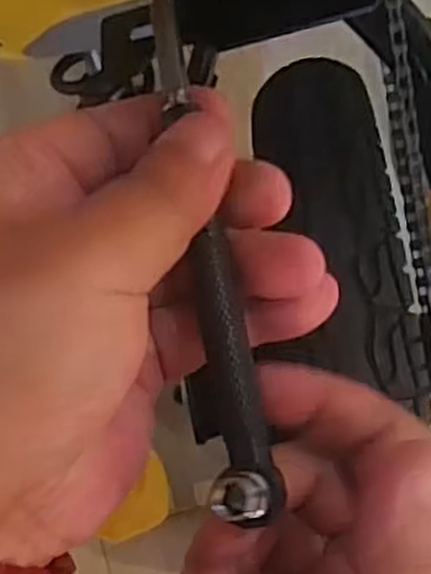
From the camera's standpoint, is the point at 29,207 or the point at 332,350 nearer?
the point at 29,207

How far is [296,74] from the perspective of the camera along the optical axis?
442mm

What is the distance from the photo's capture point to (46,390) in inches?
6.07

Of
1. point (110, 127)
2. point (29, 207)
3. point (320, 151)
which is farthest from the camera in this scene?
point (320, 151)

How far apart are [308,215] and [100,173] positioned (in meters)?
0.17

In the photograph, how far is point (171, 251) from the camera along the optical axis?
18.3cm

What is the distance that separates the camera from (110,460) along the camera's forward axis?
0.18m

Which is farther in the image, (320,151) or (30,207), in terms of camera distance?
(320,151)

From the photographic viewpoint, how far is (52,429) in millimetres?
157

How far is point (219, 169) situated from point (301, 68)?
0.27 metres

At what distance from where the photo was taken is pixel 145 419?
0.663 feet

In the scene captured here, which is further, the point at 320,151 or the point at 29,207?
the point at 320,151

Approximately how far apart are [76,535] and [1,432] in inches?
1.71

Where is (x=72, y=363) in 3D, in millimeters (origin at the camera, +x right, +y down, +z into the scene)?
(-29, 16, 157)

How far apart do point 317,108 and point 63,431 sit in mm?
272

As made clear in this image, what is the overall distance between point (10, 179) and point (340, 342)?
0.18 meters

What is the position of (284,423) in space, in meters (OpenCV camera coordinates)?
(0.018, 0.036, 0.203)

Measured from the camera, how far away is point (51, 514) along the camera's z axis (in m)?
0.17

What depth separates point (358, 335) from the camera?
13.06 inches

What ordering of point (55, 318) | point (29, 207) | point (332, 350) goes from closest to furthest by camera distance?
1. point (55, 318)
2. point (29, 207)
3. point (332, 350)

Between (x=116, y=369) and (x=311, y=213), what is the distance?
0.676 feet

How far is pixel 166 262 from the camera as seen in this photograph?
182mm

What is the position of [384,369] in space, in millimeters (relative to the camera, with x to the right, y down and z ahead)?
(70, 35, 331)
